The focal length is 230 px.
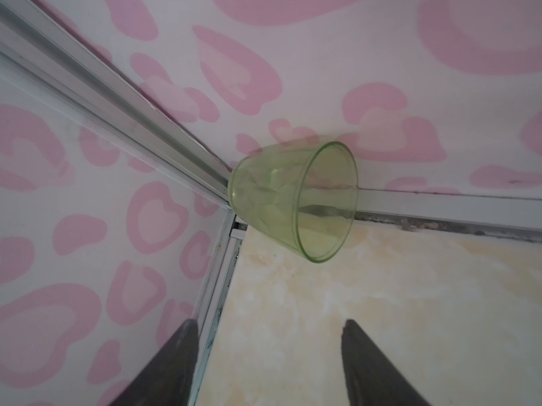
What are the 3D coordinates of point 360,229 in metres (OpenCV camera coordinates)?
(0.079, 0.022, 0.200)

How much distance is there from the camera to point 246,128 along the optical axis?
0.20 metres

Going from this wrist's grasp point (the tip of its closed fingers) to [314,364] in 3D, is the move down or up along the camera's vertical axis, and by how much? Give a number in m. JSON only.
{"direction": "down", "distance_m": 0.069}

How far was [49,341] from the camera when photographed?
0.603 ft

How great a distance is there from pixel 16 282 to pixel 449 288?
0.31 m

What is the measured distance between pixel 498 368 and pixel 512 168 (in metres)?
0.12

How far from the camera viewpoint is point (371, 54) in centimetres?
11.1

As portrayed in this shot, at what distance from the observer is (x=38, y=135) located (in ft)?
0.54

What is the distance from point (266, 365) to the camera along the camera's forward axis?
0.647ft

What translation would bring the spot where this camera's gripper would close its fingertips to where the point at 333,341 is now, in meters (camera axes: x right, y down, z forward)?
(0.052, 0.051, 0.086)

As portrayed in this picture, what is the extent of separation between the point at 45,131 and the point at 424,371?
0.31m

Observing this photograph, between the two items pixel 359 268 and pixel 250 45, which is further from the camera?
pixel 359 268

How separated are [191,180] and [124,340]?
0.17 m

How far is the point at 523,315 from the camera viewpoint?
14.0cm

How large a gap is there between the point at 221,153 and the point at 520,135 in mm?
238

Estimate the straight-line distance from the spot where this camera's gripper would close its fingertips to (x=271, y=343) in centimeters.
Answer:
12.6

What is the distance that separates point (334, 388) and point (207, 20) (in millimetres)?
239

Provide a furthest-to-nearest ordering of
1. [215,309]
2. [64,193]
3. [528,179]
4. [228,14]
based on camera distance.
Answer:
[215,309]
[64,193]
[528,179]
[228,14]

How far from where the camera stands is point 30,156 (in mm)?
164

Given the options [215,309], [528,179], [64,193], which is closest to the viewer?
[528,179]

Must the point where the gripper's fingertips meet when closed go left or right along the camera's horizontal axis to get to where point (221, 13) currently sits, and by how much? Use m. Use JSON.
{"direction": "left", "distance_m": 0.022}

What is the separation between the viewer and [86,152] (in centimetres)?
19.1

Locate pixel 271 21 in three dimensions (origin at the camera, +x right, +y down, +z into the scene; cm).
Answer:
(0.0, -8.2, 11.0)

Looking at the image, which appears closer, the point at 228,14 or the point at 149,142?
the point at 228,14

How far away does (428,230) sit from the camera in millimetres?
178

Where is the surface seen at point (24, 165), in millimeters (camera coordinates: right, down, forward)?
(-179, -26, 161)

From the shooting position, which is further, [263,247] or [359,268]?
[263,247]
